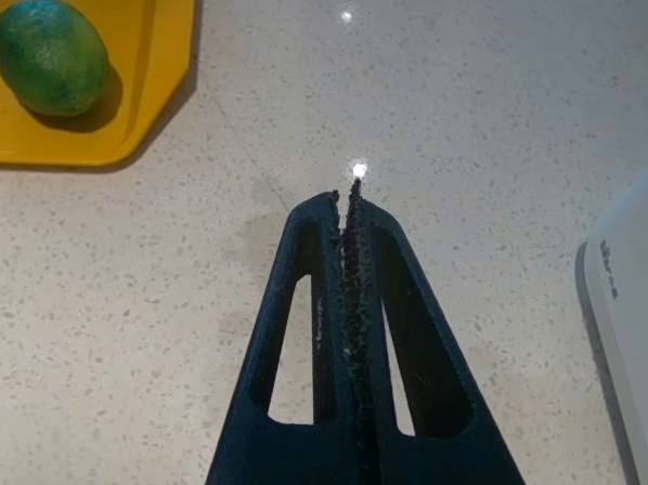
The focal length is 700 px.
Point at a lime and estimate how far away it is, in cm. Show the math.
Location: (49, 48)
Opposite edges: (11, 6), (90, 107)
Apparent span = √((90 − 11)² + (107 − 6)²) = 128 px
Actual span ≈ 7.1 cm
Distance from the camera = focal length × actual span ÷ apparent span = 700 × 7.1 ÷ 128 = 38.8 cm
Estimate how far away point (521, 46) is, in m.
0.481
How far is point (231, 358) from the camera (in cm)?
36.0
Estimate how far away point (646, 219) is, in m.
0.326
